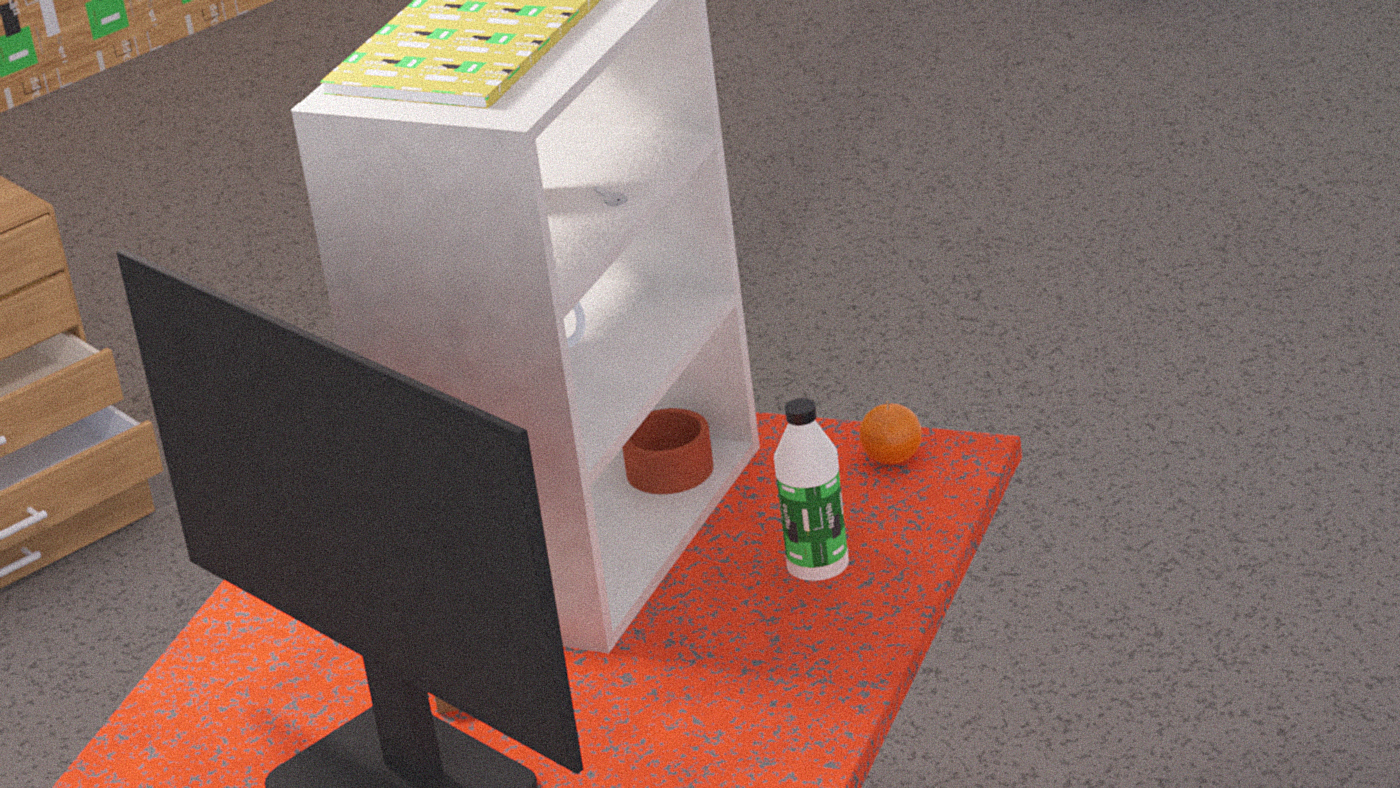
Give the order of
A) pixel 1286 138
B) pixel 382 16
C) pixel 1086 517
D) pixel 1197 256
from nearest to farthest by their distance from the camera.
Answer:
pixel 1086 517, pixel 1197 256, pixel 1286 138, pixel 382 16

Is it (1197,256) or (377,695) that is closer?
(377,695)

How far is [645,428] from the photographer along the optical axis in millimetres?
3176

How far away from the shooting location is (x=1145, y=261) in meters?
5.05

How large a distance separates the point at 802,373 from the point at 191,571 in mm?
1019

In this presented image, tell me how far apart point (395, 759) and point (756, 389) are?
6.966ft

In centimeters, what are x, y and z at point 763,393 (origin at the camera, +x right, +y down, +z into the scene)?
(10.1, -0.1, 482.2)

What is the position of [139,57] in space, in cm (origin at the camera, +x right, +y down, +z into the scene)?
(-115.7, -69.5, 627.2)

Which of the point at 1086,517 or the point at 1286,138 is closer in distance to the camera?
the point at 1086,517

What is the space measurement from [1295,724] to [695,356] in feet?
3.93

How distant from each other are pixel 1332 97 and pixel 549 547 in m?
2.99

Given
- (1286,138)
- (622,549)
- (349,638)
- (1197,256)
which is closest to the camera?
(349,638)

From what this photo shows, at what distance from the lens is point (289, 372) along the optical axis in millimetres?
2575

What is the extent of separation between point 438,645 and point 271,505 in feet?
0.73

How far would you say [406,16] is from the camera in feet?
9.37

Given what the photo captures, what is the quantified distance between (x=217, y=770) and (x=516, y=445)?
2.088 feet

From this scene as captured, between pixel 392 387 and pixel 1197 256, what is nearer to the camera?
pixel 392 387

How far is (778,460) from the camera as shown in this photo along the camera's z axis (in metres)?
2.94

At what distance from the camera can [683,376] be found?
318.5 cm

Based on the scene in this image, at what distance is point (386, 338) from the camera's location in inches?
111.30

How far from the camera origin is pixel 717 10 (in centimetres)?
614.3

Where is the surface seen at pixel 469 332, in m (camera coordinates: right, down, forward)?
(-0.211, -0.056, 2.782)

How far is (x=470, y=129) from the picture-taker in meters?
2.66
